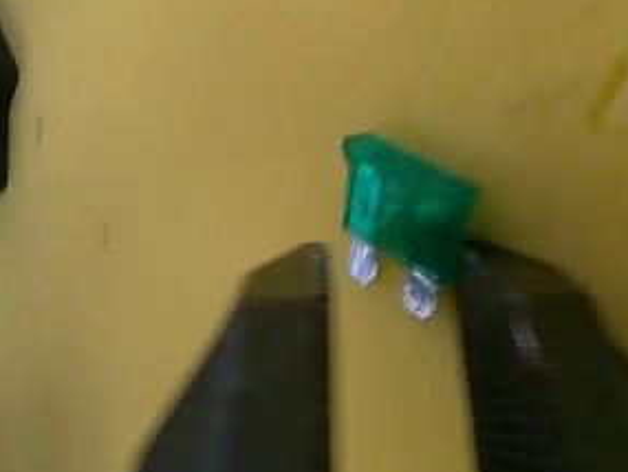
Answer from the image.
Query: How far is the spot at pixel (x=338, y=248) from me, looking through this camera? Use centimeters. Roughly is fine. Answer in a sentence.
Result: The spot at pixel (x=338, y=248) appears at a camera distance of 11 centimeters.
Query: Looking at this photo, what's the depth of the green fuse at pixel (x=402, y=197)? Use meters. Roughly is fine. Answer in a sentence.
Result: The distance between the lens and the green fuse at pixel (x=402, y=197) is 0.10 meters.
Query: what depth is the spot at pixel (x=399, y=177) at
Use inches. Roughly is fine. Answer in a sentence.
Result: The depth of the spot at pixel (x=399, y=177) is 4 inches.
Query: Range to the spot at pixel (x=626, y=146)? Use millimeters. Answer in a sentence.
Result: The camera is separated from the spot at pixel (x=626, y=146) by 83 millimeters.
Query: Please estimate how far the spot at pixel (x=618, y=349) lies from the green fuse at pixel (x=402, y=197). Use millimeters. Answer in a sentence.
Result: The segment joining the spot at pixel (x=618, y=349) and the green fuse at pixel (x=402, y=197) has a length of 29 millimeters.
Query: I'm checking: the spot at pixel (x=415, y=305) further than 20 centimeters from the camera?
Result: No
